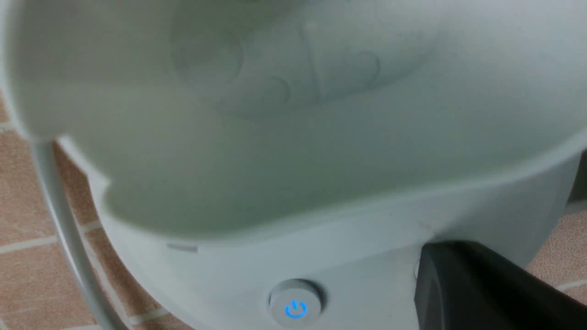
**What distance is point <75, 130> from the camera at, in inches? Digits only.**
2.1

**Given point <80, 299> and point <467, 220>, return the one closer to the camera.**
point <467, 220>

**camera to point <483, 24> distance pls
Give it in inches. Digits only.**
3.4

**Can you tell how far point <572, 315> is from the camera, in inches? Digits only.**
3.3

